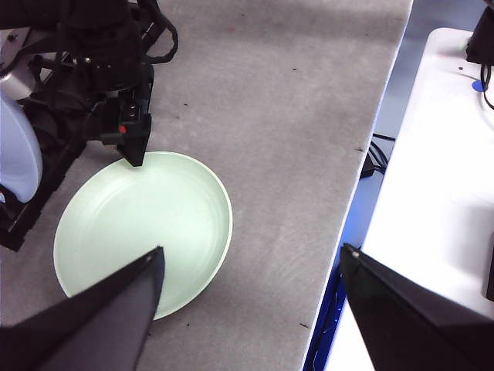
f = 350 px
Looking at the image, how far left or right of the fingertips is the green plate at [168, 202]?
Answer: left: 10.2 cm
